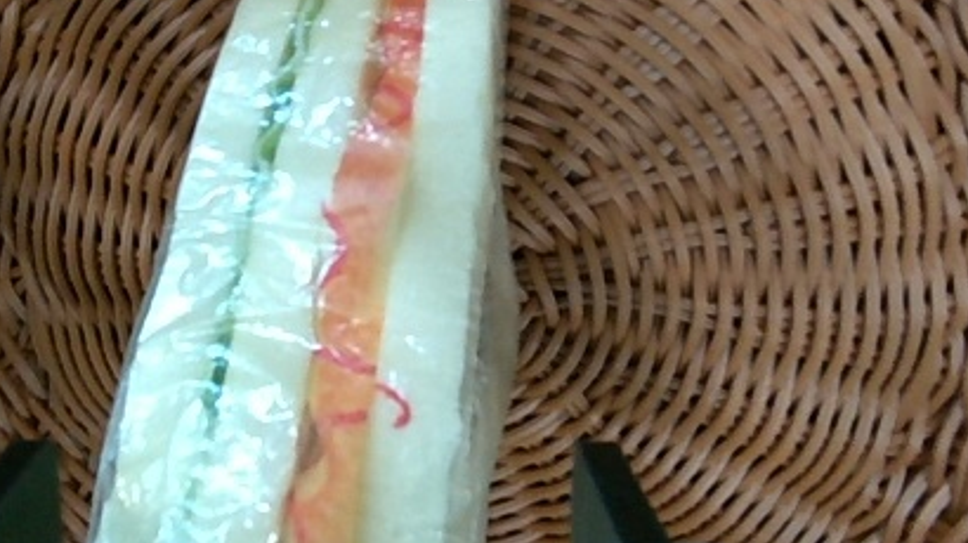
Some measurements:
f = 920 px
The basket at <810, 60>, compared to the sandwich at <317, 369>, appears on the right side in the image.
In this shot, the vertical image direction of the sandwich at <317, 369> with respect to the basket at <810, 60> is down.
